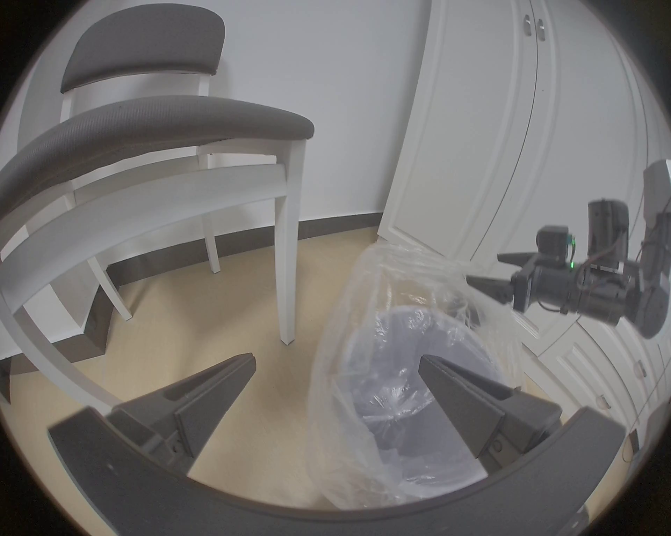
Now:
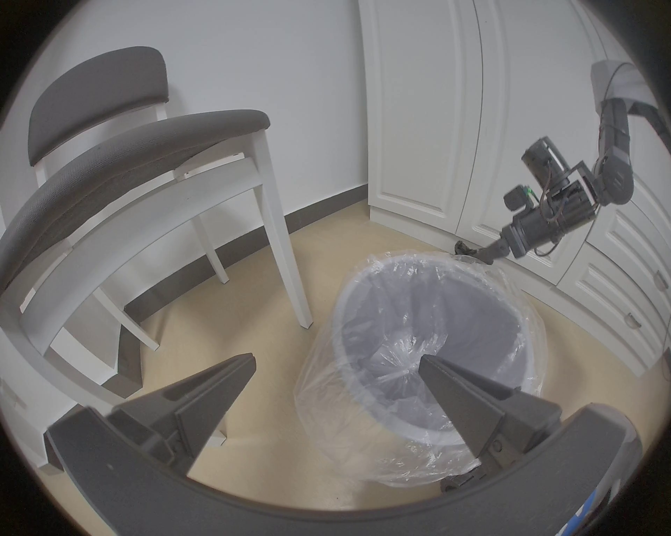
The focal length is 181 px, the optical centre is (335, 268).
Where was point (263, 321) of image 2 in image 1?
[244, 324]
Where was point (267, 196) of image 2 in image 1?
[287, 209]
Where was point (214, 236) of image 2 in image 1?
[218, 223]
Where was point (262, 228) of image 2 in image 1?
[271, 229]
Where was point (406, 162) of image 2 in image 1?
[426, 204]
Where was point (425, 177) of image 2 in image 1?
[439, 223]
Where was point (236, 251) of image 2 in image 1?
[236, 244]
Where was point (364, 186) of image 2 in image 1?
[378, 214]
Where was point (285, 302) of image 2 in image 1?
[271, 310]
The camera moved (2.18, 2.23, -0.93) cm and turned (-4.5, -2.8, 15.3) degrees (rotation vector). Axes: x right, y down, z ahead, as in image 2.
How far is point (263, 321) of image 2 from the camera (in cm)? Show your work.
Same point in image 1: (244, 324)
Lens distortion: too large to triangulate
Depth ≈ 46.3 cm
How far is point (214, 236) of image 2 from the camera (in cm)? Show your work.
Same point in image 1: (218, 223)
Lens distortion: too large to triangulate
Depth ≈ 58.2 cm
